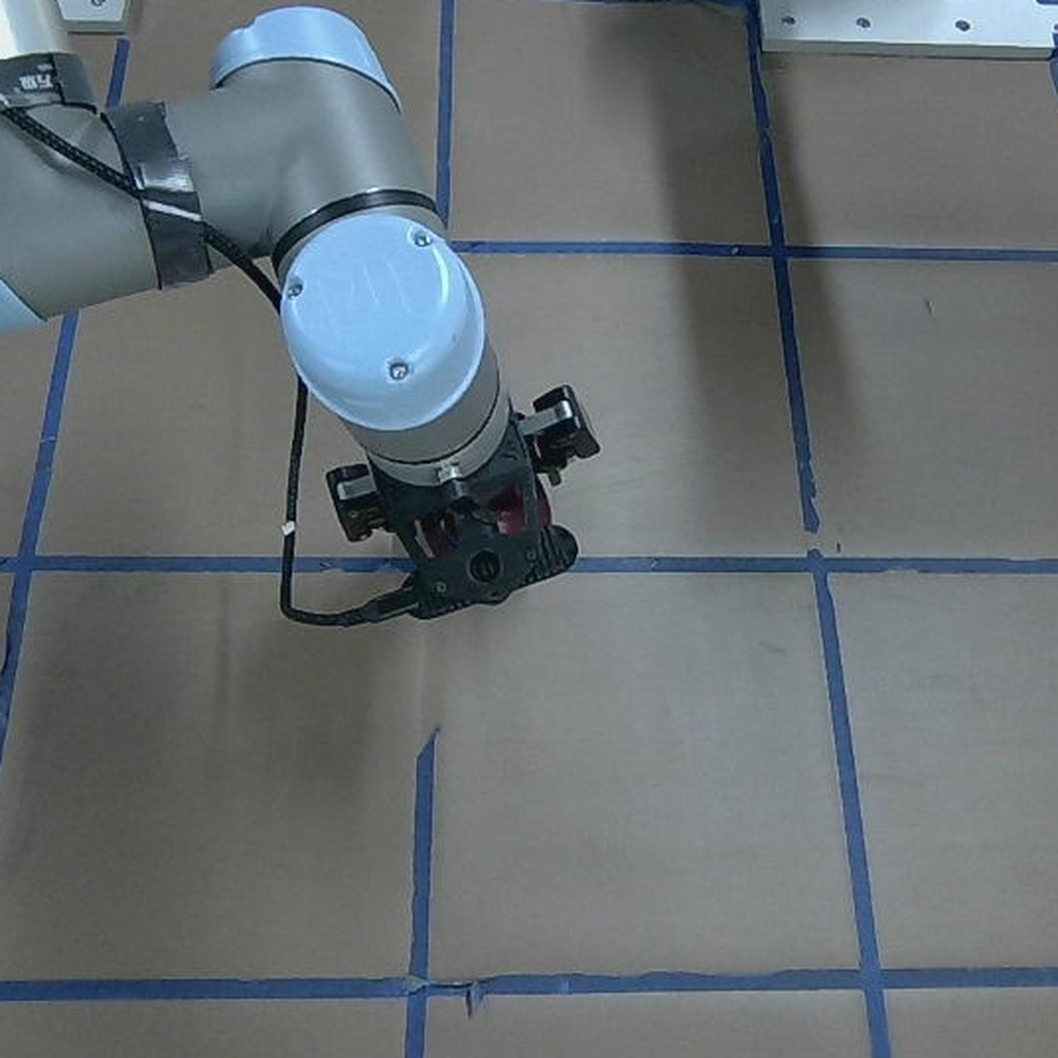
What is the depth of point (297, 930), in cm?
74.4
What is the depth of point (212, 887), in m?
0.753
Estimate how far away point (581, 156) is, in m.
1.012
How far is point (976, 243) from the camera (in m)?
0.992
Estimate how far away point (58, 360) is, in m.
0.913
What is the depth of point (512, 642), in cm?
83.0
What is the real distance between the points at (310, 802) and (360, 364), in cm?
36.0
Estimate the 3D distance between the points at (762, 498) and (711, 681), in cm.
12.7
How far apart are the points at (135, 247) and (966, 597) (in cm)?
55.7
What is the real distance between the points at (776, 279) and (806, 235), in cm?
4.1
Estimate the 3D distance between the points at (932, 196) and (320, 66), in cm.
56.8
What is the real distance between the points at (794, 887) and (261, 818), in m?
0.301
